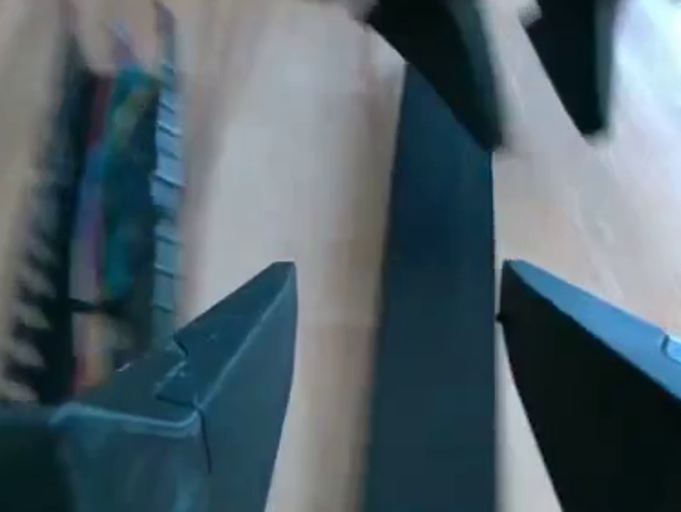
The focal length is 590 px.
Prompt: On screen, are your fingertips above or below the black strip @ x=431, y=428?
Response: above

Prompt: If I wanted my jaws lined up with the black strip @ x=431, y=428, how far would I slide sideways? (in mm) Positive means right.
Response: 19

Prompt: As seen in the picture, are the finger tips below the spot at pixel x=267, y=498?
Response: no

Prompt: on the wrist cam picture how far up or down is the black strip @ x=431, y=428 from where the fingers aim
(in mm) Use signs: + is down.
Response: 106

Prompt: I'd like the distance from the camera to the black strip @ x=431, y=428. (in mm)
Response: 222

